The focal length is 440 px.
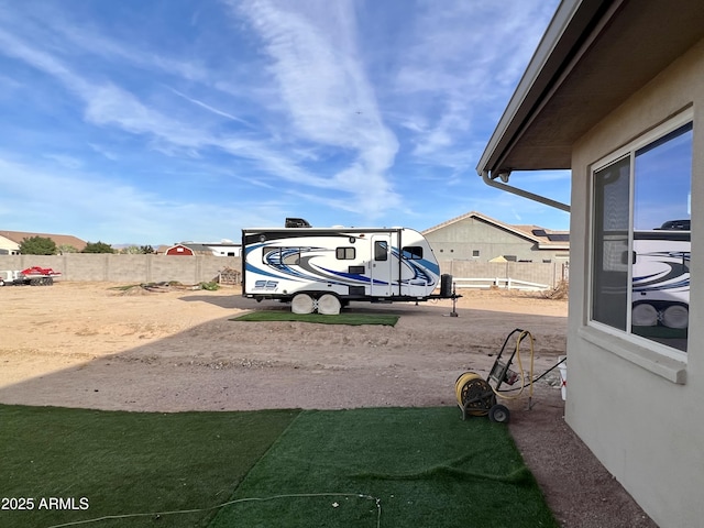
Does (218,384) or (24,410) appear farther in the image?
(218,384)

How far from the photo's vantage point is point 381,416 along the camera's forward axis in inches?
183

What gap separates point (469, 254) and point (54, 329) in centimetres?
2661

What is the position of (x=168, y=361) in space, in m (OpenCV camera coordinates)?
(-3.26, 1.73, 7.77)

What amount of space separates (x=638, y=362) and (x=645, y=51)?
5.95ft

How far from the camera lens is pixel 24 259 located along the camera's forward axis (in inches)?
1165

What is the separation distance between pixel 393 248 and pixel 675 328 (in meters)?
10.3

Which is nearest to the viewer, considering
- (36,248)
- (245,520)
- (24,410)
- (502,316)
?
(245,520)

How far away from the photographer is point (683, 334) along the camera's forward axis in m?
2.48

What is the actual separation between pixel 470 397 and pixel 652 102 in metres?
2.99

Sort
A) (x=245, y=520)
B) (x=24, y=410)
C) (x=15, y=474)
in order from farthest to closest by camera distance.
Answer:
(x=24, y=410) → (x=15, y=474) → (x=245, y=520)

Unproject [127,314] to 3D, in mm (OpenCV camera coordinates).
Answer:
(-7093, 1578, 13766)

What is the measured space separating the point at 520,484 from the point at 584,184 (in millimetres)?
2568

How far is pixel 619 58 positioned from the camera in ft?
8.05

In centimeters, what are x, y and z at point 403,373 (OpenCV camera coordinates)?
(80, 172, 686)

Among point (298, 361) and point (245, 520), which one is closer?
point (245, 520)

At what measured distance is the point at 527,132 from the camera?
149 inches

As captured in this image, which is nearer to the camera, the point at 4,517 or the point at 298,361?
the point at 4,517

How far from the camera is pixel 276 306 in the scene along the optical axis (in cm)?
1585

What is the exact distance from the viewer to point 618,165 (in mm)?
3348

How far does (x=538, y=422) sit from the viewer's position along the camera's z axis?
173 inches

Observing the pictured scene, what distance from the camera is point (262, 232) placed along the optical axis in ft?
44.3

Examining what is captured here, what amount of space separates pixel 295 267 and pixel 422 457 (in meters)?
10.1
